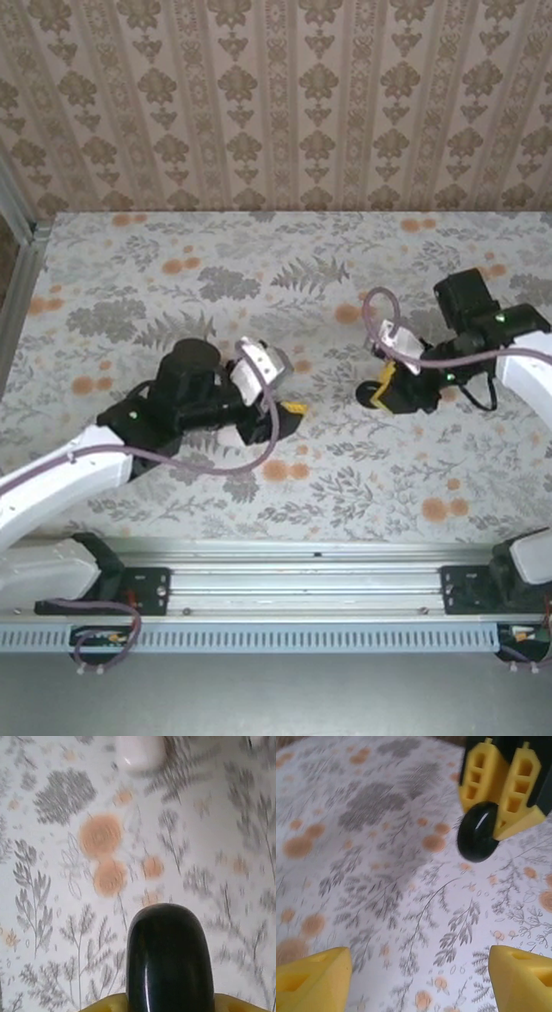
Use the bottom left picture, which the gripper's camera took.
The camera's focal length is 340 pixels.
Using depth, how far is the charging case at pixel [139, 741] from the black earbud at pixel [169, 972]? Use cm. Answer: Roughly 27.5cm
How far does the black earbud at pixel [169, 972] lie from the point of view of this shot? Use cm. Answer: Roughly 7.3cm
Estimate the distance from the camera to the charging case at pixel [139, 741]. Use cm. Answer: Roughly 30.9cm
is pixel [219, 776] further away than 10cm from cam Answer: Yes
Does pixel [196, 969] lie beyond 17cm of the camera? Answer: No
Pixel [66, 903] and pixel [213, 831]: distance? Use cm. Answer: Roughly 13.7cm
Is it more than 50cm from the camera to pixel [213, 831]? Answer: No
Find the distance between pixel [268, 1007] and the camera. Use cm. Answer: Roughly 22.2cm
